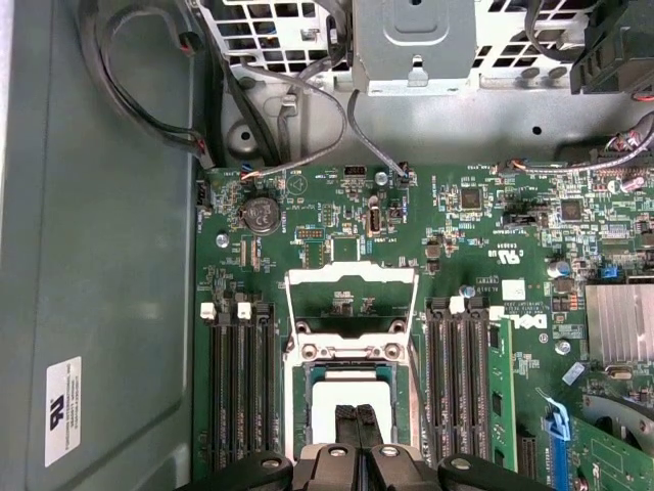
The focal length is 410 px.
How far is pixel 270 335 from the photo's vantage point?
0.757ft

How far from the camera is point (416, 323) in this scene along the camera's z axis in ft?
0.76

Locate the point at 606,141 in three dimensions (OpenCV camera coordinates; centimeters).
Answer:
(17.6, -6.9, 25.2)

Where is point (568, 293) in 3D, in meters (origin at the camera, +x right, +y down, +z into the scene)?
(0.139, 0.024, 0.230)

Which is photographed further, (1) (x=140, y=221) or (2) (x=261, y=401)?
(2) (x=261, y=401)

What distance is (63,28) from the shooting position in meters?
0.13

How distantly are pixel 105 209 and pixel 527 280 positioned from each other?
21.8 cm

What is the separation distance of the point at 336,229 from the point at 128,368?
129 mm

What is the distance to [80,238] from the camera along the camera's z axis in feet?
0.45

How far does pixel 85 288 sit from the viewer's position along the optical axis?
5.51 inches

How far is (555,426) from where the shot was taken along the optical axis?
217 mm

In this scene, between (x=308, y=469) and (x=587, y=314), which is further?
(x=587, y=314)

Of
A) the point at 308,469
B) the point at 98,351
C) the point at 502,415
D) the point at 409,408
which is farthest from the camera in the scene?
the point at 409,408

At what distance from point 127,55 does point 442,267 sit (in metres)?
0.19

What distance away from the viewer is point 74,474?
0.13 m

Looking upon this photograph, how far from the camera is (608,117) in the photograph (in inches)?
9.95

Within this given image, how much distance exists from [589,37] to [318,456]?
0.22 meters
